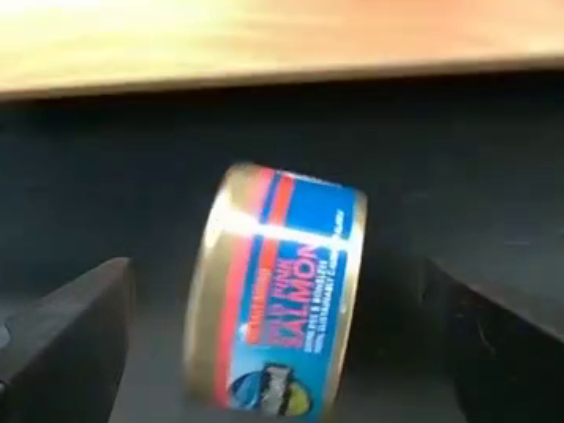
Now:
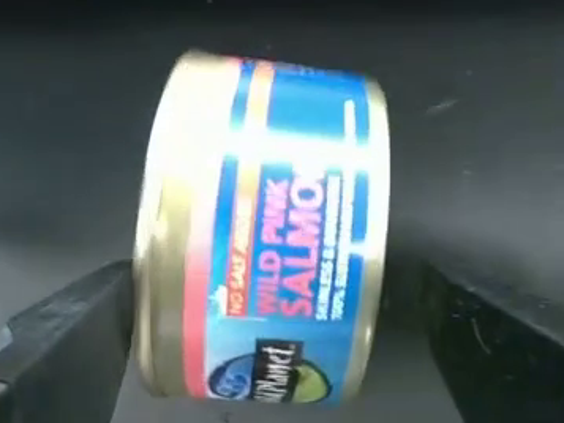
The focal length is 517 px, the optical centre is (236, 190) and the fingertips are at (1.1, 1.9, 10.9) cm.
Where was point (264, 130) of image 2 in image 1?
[282, 223]
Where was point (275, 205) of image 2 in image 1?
[283, 274]
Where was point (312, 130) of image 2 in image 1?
[313, 225]
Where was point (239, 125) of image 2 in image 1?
[265, 219]
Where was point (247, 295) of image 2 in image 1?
[260, 331]
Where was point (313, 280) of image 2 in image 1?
[304, 325]
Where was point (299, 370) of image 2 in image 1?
[291, 387]
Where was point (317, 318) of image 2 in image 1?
[305, 350]
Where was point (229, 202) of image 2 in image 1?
[255, 270]
